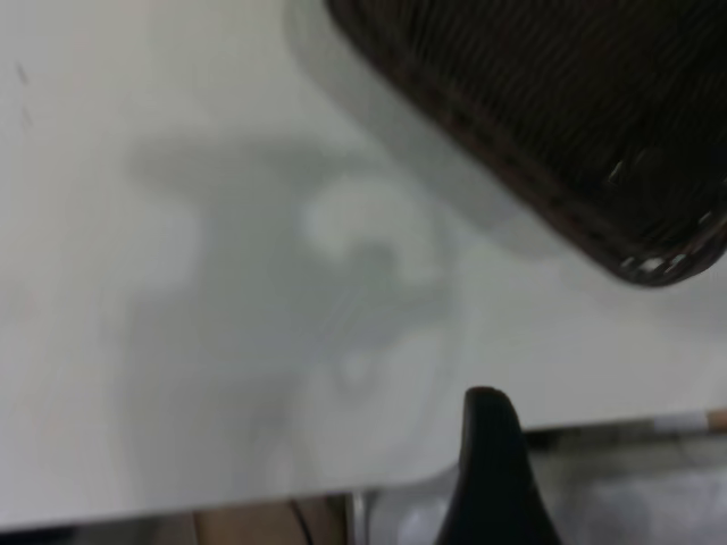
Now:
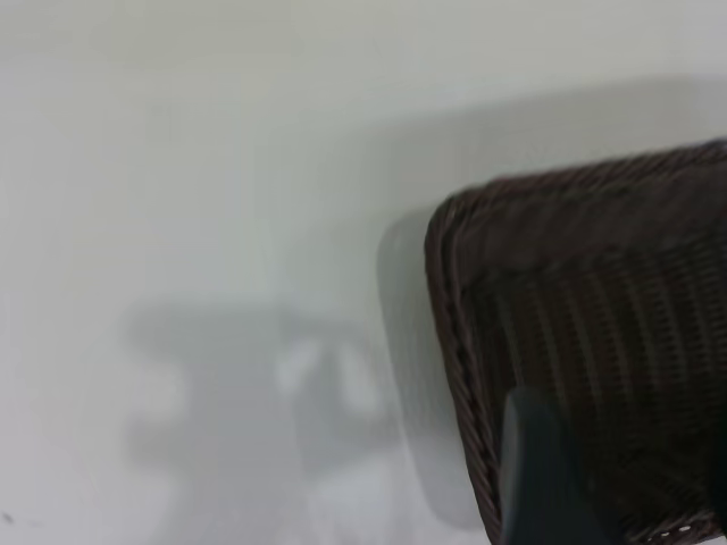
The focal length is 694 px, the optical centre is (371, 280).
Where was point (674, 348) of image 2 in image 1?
out of view
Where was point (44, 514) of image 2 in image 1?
[66, 61]
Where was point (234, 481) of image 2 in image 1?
[294, 54]
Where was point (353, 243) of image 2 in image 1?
out of view
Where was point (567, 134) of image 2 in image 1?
out of view
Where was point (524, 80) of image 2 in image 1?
out of view
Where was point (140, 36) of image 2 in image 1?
out of view
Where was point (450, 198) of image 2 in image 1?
out of view
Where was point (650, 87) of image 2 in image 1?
out of view
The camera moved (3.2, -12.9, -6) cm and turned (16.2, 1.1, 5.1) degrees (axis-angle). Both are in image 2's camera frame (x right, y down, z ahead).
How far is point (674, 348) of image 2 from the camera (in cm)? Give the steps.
In image 1: out of view, so can't triangulate
Estimated depth ≈ 46.1 cm
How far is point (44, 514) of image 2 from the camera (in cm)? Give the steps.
In image 1: (66, 61)
Lens distortion: small
Corrected for the turn = (66, 61) rotated by (-16.2, -1.1, -5.1) degrees = (54, 290)
Disparity in y = 290 - 514 = -224 px
Pixels from centre = 290 - 280 = 10 px
Depth = (focal length · move down - pixels from centre · move ahead) / disparity = (694 · (-12.9) - 10 · (-6)) / (-224) = (-8952.6 - (-60)) / (-224) = -8892.6 / (-224) = 39.7 cm
